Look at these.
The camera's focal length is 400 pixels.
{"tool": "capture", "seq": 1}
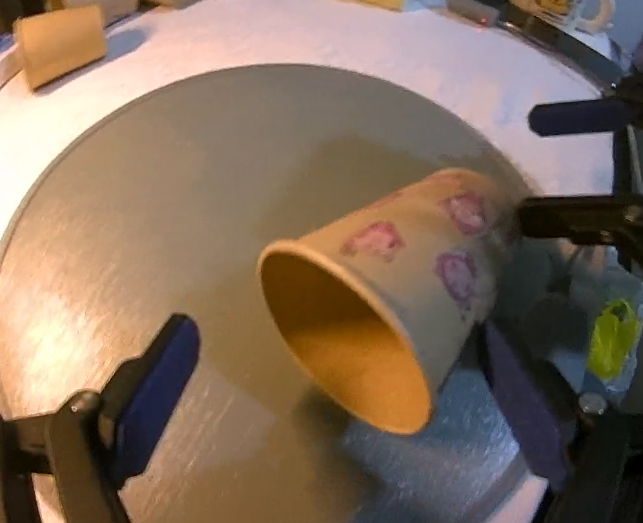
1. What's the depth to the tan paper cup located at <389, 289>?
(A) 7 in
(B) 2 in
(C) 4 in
C
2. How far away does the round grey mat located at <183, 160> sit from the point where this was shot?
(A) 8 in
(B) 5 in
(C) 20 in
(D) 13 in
A
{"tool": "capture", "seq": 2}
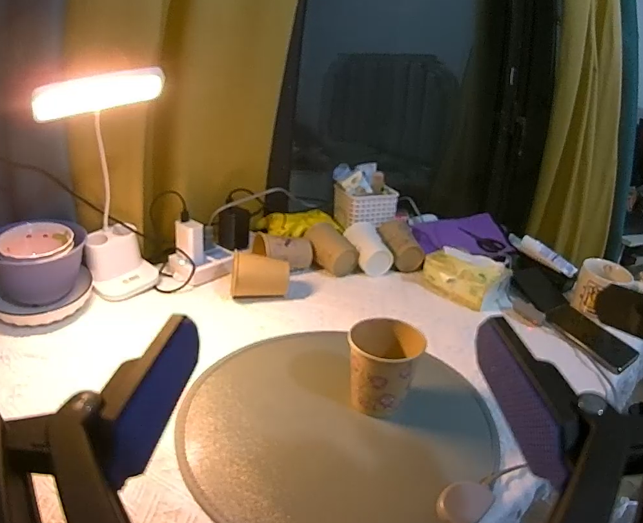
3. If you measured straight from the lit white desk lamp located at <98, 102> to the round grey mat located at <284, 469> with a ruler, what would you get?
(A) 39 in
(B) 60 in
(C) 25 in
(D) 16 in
D
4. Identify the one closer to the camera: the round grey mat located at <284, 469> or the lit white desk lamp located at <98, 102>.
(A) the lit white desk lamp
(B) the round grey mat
B
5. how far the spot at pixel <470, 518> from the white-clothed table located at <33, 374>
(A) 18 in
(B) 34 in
A
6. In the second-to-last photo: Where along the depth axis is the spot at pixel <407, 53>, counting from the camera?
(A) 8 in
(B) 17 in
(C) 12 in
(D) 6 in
C
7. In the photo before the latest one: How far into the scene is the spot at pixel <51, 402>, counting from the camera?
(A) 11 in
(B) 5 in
B
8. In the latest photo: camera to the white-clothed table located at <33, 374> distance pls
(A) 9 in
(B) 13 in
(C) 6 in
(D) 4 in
B
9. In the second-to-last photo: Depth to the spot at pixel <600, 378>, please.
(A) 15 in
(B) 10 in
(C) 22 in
C
